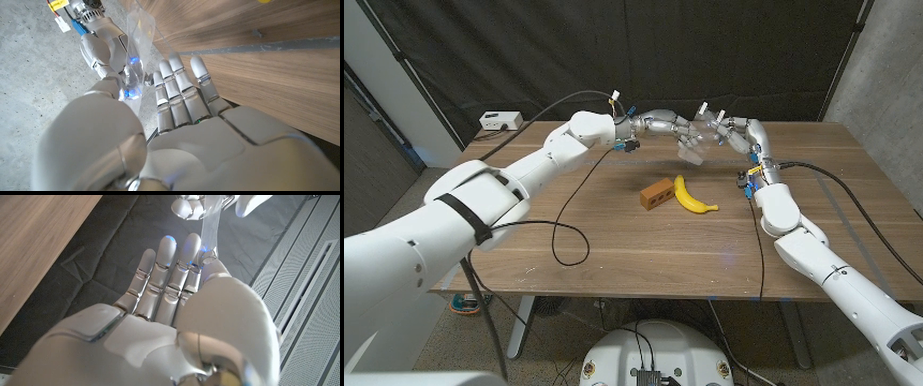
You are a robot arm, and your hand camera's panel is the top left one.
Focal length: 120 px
<question>camera to the spot at [206, 29] distance pls
Tell me briefly.</question>
<answer>Looks like 30.5 cm.</answer>
<question>Need depth of the spot at [241, 21] from the camera. Answer in a sentence.</question>
<answer>Its depth is about 22.2 cm.</answer>
<question>Please determine whether the spot at [34, 57] is closer to the camera than the spot at [287, 70].</question>
<answer>Nope</answer>
<question>Find the distance between the spot at [228, 32] and the camera. Tell me briefly.</question>
<answer>Depth: 26.4 cm.</answer>
<question>The spot at [229, 100] vs the spot at [247, 42], which is nearer the lens? Tell me briefly.</question>
<answer>Should be the spot at [247, 42].</answer>
